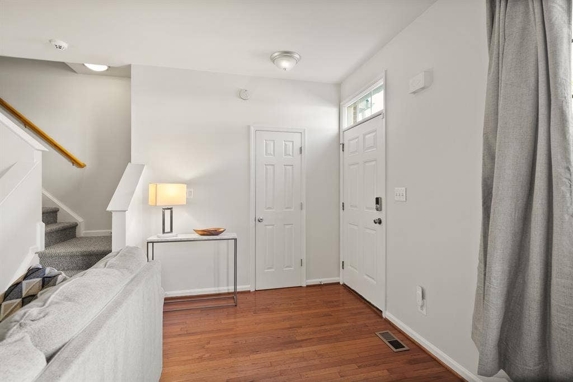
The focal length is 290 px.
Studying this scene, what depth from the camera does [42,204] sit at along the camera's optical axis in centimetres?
370

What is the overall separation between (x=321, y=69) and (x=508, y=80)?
221 cm

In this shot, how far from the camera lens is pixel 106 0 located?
6.89ft

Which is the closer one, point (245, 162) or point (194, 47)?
point (194, 47)

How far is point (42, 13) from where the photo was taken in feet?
7.36

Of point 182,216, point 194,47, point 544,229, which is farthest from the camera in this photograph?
point 182,216

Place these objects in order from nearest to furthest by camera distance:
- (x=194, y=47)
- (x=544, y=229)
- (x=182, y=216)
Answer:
1. (x=544, y=229)
2. (x=194, y=47)
3. (x=182, y=216)

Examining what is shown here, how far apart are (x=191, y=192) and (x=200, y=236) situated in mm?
578

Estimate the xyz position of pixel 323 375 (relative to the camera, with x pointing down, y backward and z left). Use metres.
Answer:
(1.24, -1.93, -0.25)

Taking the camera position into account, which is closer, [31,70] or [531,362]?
[531,362]

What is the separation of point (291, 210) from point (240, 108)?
141 cm

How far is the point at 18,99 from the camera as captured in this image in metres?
3.66

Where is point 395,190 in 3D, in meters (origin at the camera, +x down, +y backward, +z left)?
(-0.01, -2.61, -0.99)

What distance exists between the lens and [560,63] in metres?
1.25

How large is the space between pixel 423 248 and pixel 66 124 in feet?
14.6

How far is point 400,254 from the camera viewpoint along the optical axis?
100 inches

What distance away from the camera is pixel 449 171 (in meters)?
2.02

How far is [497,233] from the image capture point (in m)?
1.39

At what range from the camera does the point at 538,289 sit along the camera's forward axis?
1267mm

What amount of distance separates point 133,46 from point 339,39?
78.0 inches

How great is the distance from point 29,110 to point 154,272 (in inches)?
139

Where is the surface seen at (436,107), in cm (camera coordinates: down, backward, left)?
(-62, -213, -112)

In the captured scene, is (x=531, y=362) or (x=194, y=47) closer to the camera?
(x=531, y=362)
